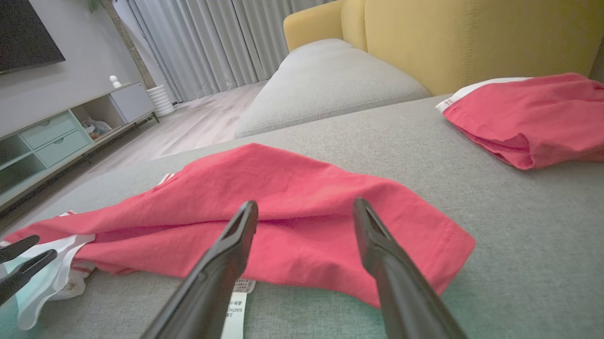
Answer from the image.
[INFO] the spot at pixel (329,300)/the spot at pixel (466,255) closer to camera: the spot at pixel (466,255)
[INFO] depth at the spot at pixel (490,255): 5.9 inches
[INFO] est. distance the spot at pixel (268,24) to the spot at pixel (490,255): 149.6 inches
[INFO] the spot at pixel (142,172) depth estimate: 17.4 inches
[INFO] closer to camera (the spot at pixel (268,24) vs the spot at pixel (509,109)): the spot at pixel (509,109)
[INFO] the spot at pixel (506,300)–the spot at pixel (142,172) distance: 21.1 inches
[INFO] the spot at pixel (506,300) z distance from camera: 5.0 inches
